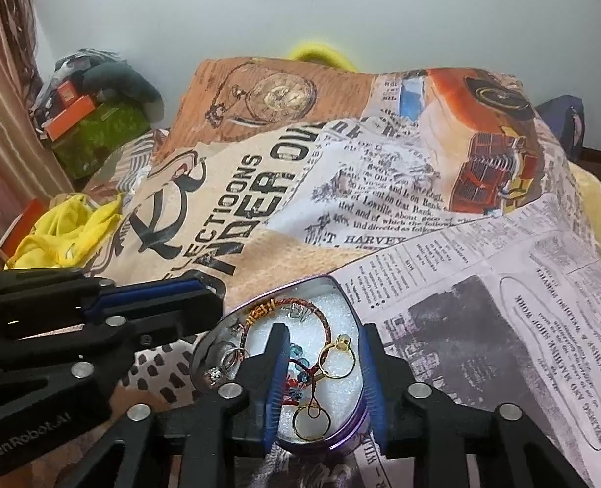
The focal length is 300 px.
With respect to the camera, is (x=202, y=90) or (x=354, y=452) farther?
(x=202, y=90)

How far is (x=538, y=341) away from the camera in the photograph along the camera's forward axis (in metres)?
0.130

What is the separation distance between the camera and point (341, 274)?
21.5 cm

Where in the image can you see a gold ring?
[339,356]

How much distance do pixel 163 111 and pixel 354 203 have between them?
169.0 centimetres

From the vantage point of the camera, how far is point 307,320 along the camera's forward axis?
16.6 centimetres

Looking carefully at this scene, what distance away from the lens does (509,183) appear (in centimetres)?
26.4

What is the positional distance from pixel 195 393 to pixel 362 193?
200 millimetres

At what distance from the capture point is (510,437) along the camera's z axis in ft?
0.153

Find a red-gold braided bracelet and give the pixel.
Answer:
(314, 307)

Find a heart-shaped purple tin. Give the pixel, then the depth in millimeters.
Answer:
(354, 440), 121 millimeters

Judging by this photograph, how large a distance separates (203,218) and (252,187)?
0.188 feet

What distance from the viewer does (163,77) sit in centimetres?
134.7

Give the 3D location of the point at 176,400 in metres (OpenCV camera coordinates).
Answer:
(-0.081, 0.099, 0.165)

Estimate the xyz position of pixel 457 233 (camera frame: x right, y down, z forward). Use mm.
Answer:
(122, -9, 214)

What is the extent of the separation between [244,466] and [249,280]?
0.447ft

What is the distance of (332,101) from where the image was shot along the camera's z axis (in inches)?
19.37

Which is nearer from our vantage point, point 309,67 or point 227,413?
point 227,413

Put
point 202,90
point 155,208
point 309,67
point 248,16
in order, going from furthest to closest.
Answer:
point 248,16 → point 309,67 → point 202,90 → point 155,208

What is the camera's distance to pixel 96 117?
119.0 cm
